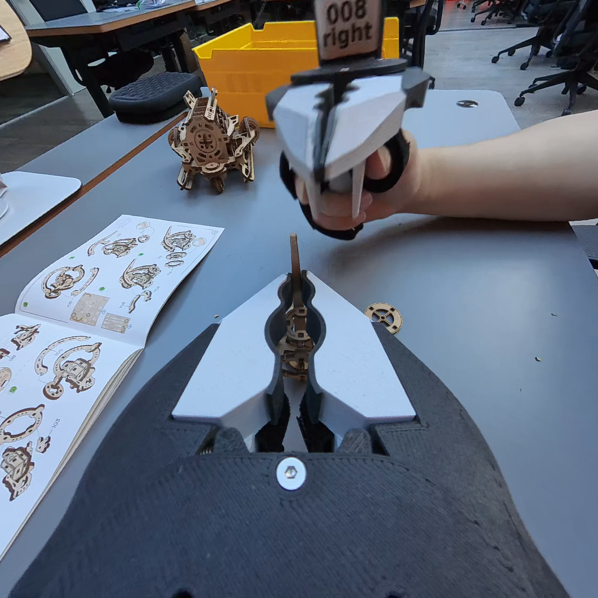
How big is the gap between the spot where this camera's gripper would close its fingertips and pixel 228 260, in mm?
125

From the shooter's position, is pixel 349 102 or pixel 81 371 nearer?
pixel 349 102

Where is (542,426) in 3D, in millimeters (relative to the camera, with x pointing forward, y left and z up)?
(153, -148, -78)

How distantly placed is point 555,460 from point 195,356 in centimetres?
20.3

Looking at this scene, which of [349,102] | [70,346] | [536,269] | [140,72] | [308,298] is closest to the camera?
[349,102]

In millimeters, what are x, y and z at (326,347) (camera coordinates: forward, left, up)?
(85, -9, -16)

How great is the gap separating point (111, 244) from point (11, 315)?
0.103 metres

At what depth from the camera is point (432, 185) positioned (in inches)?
9.07

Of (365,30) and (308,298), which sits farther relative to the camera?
(365,30)

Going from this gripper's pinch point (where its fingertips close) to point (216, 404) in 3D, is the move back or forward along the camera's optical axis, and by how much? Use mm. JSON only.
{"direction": "back", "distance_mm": 86}

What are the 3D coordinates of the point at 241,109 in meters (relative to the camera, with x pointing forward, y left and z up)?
(0.423, 0.096, 0.320)

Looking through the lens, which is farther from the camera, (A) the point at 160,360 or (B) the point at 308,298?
(A) the point at 160,360

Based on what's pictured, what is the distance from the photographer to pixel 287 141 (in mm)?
101

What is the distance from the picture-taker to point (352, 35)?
16.8 centimetres

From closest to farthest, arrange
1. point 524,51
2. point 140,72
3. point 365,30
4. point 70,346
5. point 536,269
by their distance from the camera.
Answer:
point 365,30 < point 70,346 < point 536,269 < point 140,72 < point 524,51

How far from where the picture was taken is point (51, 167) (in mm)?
401

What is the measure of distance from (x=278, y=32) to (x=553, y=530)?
0.738m

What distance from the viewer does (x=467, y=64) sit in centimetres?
295.0

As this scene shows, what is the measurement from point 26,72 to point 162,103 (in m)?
5.826

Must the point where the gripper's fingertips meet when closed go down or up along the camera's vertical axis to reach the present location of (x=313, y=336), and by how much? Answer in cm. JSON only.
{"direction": "down", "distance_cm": 3.1}

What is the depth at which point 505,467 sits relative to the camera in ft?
0.466

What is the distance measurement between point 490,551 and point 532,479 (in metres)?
0.150

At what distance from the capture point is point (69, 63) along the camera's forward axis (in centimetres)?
183.3

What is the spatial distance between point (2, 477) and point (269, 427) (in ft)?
0.529

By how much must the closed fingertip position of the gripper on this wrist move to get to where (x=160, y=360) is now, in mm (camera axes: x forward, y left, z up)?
(41, 106, -62)

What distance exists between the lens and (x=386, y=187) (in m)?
0.155

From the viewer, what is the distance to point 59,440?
0.159 metres
